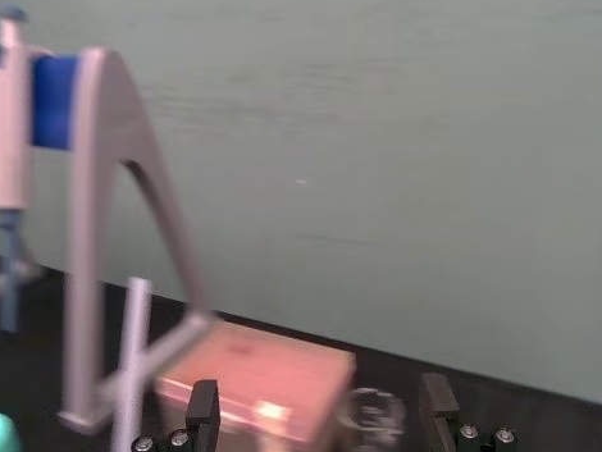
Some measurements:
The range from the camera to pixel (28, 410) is 40 cm.
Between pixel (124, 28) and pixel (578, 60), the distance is 65 cm.
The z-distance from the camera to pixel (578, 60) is 55 cm.
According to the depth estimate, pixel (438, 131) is 65 cm from the camera.
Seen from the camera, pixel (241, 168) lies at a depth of 79 cm.
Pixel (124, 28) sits 79 cm from the camera.
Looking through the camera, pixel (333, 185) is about 74 cm away.
